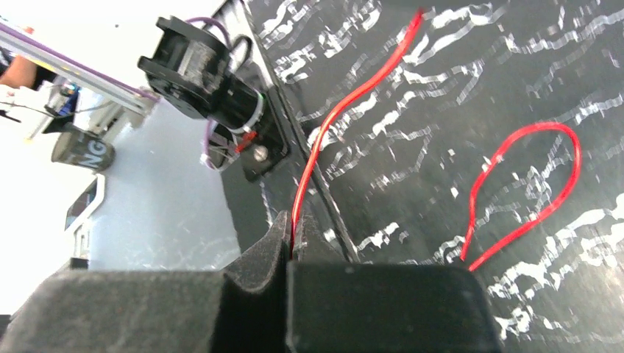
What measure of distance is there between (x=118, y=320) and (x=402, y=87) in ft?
1.044

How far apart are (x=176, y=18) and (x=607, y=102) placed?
0.365m

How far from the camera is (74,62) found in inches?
22.79

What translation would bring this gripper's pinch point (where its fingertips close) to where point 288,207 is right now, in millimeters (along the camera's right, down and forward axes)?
(-18, 12, 200)

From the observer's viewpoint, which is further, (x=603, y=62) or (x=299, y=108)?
(x=299, y=108)

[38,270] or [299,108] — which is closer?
[299,108]

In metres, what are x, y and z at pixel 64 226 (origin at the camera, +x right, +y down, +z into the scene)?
(-0.568, 0.106, 0.722)

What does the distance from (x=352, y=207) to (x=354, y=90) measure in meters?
0.133

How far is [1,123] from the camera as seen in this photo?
116.2cm

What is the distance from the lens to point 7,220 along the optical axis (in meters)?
0.964

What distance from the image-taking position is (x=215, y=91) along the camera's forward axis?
0.349 metres

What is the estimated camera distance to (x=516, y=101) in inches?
9.63

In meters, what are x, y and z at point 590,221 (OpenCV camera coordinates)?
(0.173, 0.026, 0.196)

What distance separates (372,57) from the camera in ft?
1.142

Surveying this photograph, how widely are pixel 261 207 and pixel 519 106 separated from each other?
0.268 meters

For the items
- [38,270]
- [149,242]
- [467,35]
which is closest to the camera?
[467,35]

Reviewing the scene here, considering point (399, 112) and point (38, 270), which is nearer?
point (399, 112)

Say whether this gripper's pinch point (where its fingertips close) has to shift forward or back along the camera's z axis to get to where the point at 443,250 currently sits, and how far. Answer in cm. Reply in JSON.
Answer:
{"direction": "forward", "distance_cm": 9.1}

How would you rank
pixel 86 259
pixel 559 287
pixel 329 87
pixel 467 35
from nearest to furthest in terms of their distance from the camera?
pixel 559 287 < pixel 467 35 < pixel 329 87 < pixel 86 259

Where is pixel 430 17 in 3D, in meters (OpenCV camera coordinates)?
(0.119, -0.165, 0.321)

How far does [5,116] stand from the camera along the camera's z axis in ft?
3.620

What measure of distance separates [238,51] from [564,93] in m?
0.439

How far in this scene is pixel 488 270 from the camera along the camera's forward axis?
0.219 m

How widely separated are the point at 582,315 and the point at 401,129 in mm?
185

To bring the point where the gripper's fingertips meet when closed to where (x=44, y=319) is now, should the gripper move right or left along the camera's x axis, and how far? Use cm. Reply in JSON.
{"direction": "left", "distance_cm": 1.8}

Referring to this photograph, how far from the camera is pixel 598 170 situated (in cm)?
20.2

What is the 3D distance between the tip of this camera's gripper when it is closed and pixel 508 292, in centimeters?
15.9
